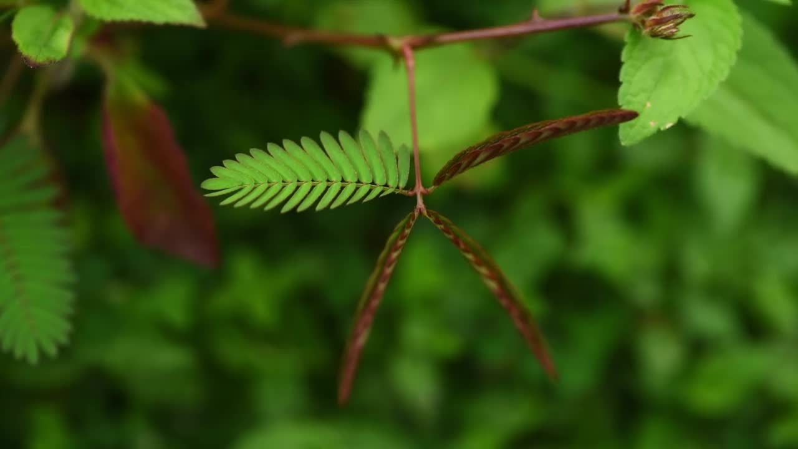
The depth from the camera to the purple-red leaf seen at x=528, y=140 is 0.244 m.
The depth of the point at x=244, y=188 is 0.249 m.
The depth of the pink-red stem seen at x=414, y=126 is 0.275 m.
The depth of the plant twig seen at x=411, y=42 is 0.312 m.
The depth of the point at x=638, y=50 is 0.269 m.
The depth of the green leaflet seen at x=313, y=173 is 0.253 m.
